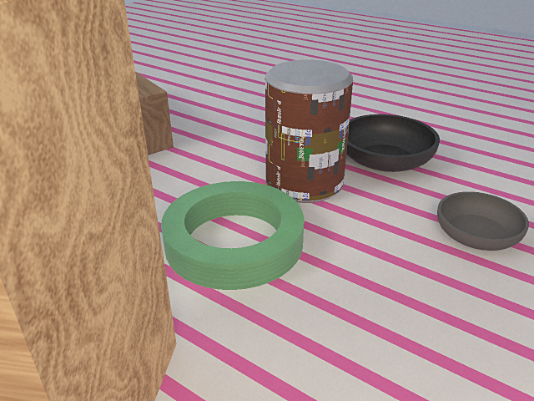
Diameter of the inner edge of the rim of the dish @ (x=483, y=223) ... 6.5 centimeters
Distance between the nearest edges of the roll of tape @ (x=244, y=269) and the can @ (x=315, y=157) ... 1.7 centimeters
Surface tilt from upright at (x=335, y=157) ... 0°
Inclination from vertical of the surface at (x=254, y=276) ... 0°
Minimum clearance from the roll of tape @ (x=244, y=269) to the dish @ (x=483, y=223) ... 11.1 centimeters
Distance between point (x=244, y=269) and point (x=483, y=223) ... 21.3 centimeters
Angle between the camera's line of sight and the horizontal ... 33°
